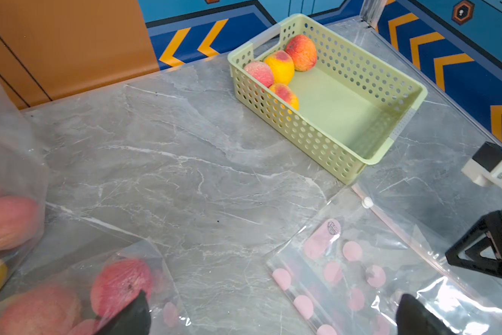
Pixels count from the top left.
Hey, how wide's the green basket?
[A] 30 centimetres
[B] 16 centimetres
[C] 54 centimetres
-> [A] 30 centimetres
